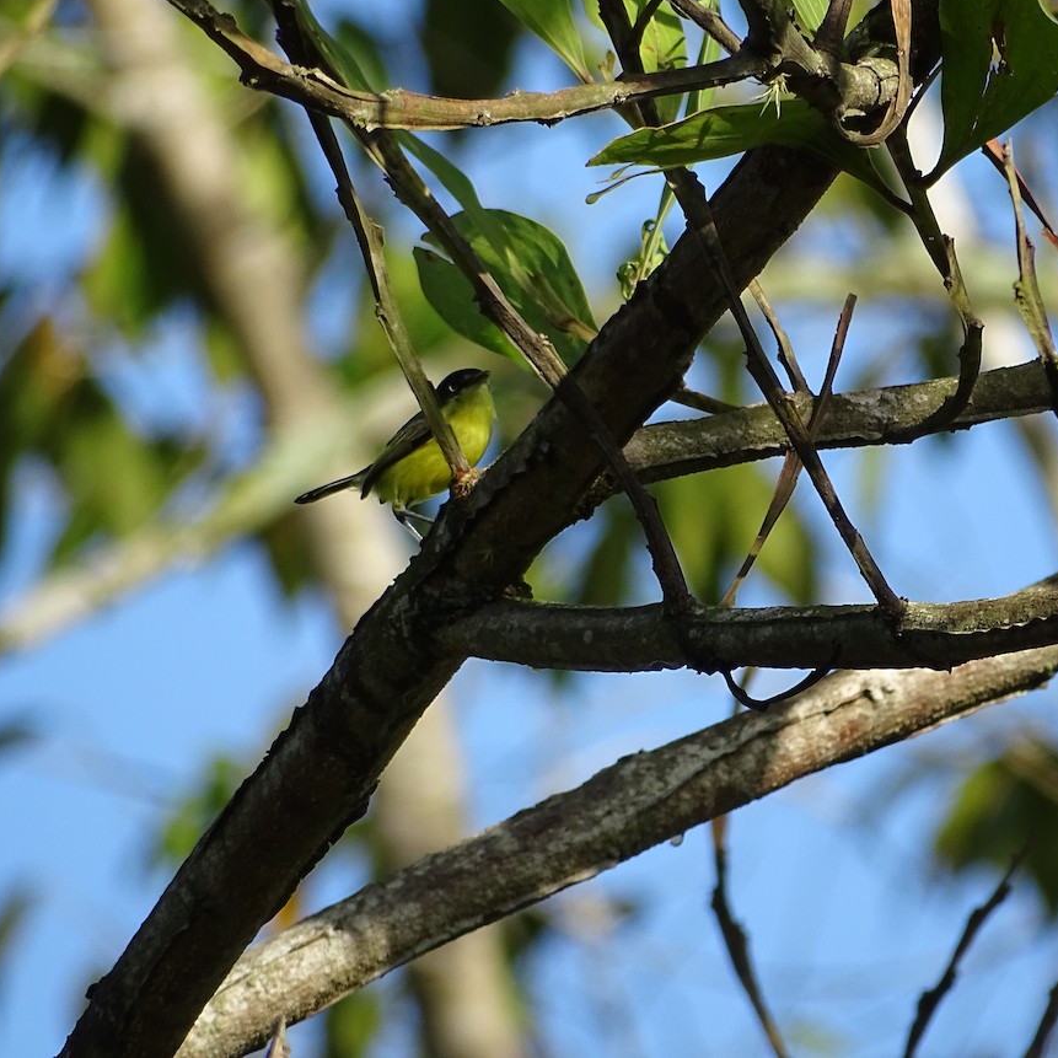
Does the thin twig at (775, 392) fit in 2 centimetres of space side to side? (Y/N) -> Y.
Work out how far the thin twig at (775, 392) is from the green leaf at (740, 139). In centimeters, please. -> 10.5 centimetres.
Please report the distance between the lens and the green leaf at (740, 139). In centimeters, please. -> 89.3 centimetres.
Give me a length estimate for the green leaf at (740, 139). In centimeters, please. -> 10.4 centimetres.
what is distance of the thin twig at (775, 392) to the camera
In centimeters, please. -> 93.1 centimetres.
